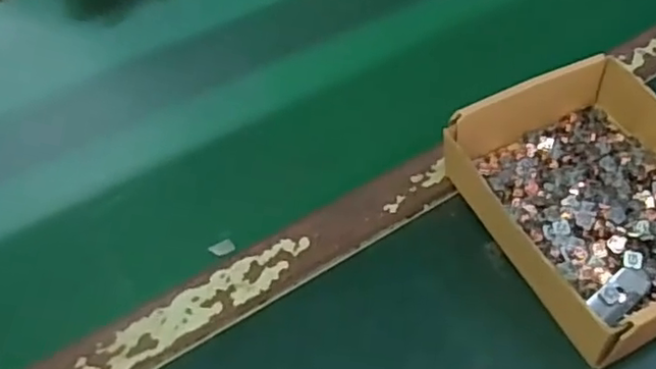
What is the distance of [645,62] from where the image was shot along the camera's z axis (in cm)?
48.8

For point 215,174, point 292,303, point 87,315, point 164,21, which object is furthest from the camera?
point 164,21

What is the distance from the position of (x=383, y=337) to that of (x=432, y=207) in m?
0.096

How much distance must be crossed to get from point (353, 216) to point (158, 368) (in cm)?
14.4

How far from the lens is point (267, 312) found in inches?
15.72

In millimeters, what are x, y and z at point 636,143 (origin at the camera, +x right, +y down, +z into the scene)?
(217, -28, 429)

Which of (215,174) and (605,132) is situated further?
(215,174)

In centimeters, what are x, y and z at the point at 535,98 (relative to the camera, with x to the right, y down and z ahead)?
(14.3, -5.9, 42.5)

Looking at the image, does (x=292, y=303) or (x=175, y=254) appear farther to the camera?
(x=175, y=254)

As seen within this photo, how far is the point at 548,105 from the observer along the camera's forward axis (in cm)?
43.9

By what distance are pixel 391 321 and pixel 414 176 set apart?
4.22 inches

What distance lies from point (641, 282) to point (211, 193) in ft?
1.029

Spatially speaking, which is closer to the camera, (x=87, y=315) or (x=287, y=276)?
(x=287, y=276)

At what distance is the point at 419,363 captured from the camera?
371 mm

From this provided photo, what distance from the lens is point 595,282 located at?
1.219 feet

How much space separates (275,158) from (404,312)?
0.196 metres

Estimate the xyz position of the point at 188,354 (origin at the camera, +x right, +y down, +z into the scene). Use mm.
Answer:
(-76, 94, 390)

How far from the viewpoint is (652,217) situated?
385 mm

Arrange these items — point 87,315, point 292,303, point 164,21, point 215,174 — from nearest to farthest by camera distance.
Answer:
point 292,303 < point 87,315 < point 215,174 < point 164,21

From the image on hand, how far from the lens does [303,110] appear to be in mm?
536

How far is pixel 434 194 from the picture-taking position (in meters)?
0.437

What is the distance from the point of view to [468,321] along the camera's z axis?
381 mm

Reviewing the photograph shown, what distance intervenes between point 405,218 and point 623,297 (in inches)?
5.62
